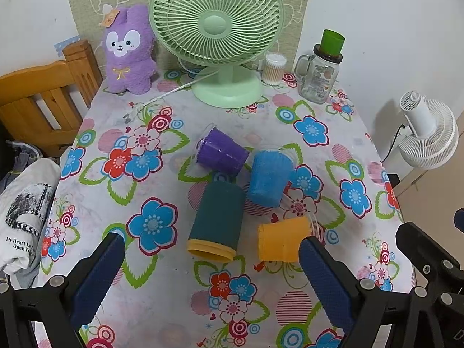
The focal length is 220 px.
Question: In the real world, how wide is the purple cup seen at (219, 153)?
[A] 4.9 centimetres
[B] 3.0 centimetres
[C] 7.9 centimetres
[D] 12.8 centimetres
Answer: C

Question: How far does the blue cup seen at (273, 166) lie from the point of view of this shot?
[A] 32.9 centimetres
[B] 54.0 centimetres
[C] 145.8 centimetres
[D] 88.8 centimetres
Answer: A

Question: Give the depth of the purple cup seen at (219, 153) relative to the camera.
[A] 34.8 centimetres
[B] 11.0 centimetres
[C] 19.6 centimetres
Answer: A

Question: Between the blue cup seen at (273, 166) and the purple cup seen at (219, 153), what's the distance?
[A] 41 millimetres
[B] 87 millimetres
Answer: B

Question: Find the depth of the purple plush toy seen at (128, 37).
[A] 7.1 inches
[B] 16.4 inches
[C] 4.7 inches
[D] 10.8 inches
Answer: B

